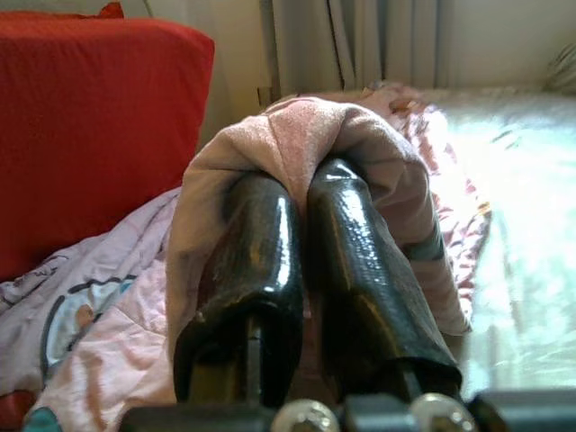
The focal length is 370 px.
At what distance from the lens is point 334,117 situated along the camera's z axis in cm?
8.9

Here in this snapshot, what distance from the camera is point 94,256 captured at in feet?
2.04

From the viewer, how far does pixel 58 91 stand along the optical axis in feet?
1.70

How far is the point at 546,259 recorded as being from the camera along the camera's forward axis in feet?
1.97

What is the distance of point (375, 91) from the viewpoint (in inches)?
49.41

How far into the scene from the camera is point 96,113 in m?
0.59

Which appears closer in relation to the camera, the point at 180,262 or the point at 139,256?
the point at 180,262

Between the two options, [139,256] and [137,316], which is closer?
[137,316]

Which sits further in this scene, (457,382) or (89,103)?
(89,103)

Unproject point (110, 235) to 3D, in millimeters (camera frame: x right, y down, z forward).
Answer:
(-323, 38, 674)

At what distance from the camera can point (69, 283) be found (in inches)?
22.22

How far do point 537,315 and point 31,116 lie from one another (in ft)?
2.52

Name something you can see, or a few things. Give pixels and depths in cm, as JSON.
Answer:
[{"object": "blanket", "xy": [306, 126], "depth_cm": 8.5}]

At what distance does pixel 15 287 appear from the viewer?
0.56 m

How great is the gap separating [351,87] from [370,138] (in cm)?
156.4

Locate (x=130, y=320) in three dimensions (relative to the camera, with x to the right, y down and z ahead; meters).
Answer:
(-0.221, 0.153, 0.521)

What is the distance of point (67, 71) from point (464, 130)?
40.69 inches
